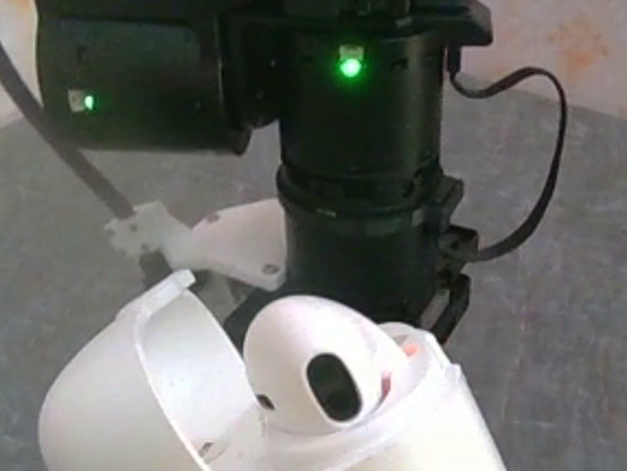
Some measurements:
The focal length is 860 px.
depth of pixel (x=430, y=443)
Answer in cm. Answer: About 7.0cm from the camera.
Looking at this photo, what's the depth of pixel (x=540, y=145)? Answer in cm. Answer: Close to 68.2cm.
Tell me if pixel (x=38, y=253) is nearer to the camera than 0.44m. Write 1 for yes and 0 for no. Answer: 0
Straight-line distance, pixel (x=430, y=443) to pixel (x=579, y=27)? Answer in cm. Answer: The distance is about 75.7cm.
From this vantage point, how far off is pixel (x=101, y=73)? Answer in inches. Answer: Looks like 11.2in.
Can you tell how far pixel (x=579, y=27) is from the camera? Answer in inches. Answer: 30.0in.
